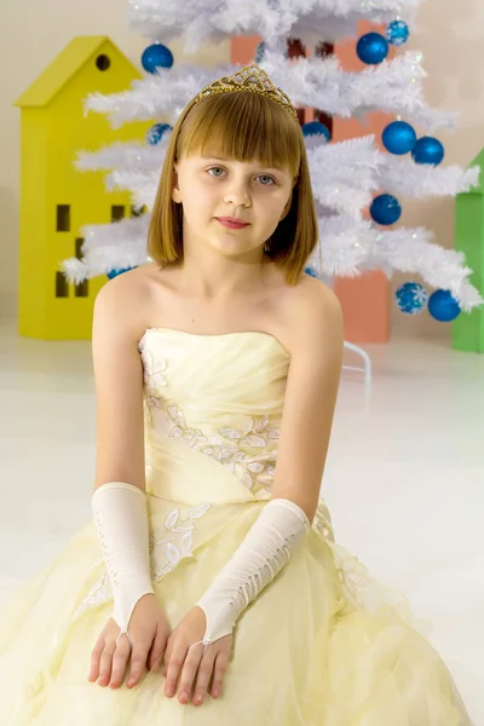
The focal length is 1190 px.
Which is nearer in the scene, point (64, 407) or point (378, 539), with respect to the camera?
point (378, 539)

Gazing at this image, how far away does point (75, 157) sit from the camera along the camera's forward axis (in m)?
4.26

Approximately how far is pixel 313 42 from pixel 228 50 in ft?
4.56

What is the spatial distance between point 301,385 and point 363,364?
274 centimetres

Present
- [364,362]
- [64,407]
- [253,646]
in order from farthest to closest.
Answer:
[364,362], [64,407], [253,646]

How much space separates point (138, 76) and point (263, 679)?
359 cm

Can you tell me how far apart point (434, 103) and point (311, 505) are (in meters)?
3.67

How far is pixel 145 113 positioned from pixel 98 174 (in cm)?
88

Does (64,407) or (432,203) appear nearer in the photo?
(64,407)

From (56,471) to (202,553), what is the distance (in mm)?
1313

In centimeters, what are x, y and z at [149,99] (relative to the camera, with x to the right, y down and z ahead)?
(-26, -75, 339)

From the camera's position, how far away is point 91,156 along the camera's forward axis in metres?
3.65

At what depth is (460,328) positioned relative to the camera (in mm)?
4332

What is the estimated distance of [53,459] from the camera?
8.25 ft

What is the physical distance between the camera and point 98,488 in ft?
3.94

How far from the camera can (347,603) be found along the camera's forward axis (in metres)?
1.20

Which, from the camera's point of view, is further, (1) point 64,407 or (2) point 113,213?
(2) point 113,213

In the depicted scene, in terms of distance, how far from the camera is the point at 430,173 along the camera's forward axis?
11.4 ft

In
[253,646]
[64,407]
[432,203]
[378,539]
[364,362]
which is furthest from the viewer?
[432,203]

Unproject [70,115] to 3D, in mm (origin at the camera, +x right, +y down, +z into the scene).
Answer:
(-615, -888, 4258)

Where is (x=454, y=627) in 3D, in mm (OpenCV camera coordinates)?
(294, 366, 1643)

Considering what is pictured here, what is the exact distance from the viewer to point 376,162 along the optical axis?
3.29 metres

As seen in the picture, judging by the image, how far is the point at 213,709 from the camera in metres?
0.99
